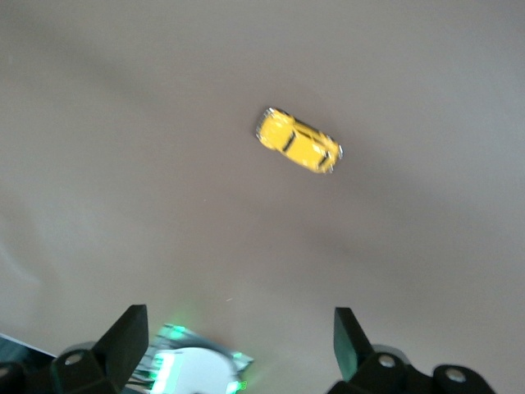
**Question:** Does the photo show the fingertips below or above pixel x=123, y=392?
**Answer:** above

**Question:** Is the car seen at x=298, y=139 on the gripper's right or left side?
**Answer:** right

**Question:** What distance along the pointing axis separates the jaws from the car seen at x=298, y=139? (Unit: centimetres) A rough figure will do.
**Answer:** roughly 23 cm

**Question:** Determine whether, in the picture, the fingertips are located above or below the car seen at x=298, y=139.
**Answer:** below

